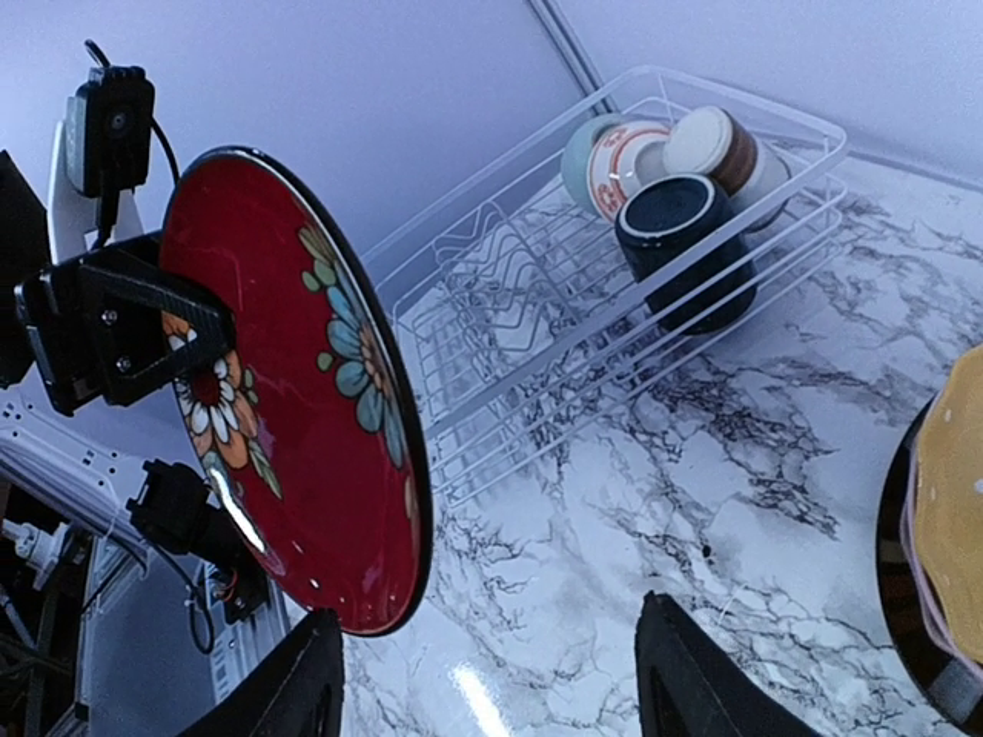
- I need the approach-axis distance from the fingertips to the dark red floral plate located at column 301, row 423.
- Estimated 7.1 centimetres.
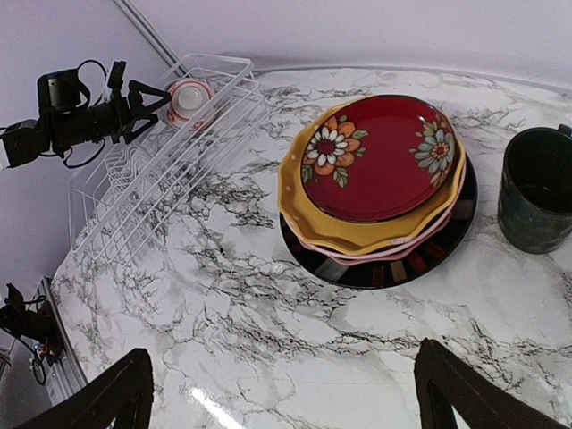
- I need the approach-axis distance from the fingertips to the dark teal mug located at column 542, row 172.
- Estimated 15.5 centimetres.
